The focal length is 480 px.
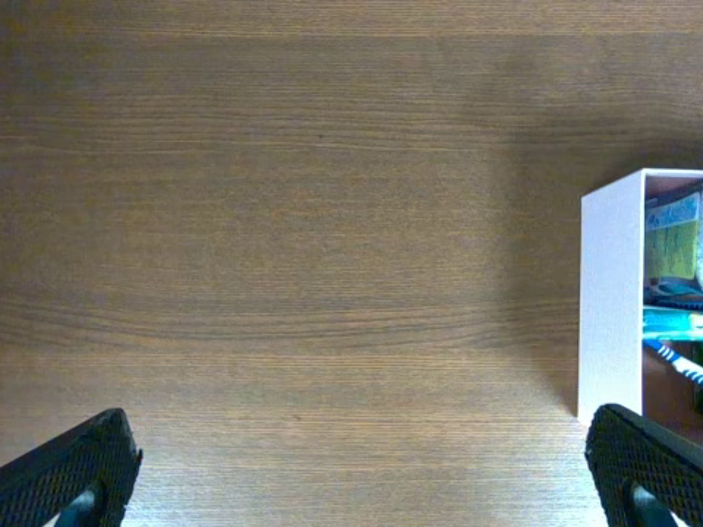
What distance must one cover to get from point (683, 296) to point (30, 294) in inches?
21.76

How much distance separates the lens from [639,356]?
0.984 ft

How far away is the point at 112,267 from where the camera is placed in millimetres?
423

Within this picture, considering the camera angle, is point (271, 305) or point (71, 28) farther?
point (71, 28)

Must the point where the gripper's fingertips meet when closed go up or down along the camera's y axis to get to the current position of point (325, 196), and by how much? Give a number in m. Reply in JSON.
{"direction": "up", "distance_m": 0.092}

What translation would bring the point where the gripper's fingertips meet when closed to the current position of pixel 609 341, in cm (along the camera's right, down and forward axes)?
(18.6, 2.3, 24.3)

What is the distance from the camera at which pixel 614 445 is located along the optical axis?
85 mm

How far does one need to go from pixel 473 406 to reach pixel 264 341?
0.185m

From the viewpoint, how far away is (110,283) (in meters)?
0.422

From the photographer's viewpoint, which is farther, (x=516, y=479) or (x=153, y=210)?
(x=153, y=210)

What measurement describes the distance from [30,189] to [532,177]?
44.5 centimetres

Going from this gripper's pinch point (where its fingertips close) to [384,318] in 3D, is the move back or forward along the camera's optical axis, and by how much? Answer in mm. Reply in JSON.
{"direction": "forward", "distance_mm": 308}

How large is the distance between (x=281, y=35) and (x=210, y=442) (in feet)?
1.189

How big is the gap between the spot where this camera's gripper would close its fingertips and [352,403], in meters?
0.316

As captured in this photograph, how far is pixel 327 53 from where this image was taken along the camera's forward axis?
0.426 meters

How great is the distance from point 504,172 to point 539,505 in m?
0.282

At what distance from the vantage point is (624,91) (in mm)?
406

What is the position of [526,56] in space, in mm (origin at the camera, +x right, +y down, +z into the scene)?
(156, -184, 414)

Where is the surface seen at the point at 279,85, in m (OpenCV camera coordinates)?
(-0.064, -0.159, 0.426)

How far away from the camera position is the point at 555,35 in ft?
1.359

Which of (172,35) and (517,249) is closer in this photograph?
(517,249)

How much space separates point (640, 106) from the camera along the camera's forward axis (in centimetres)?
40.4

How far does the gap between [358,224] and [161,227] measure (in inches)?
6.78

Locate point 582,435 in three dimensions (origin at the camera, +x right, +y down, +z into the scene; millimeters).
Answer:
(192, 143, 385)

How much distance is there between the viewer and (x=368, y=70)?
1.385 feet
